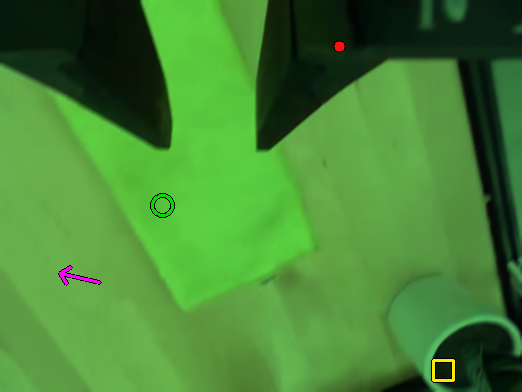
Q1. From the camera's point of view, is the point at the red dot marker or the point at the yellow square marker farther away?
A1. point at the yellow square marker

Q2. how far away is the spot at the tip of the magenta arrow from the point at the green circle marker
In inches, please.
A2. 4.9

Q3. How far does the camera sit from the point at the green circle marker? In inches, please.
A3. 13.0

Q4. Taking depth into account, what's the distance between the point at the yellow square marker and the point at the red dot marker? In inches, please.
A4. 15.4

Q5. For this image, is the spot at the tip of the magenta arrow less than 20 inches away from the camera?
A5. Yes.

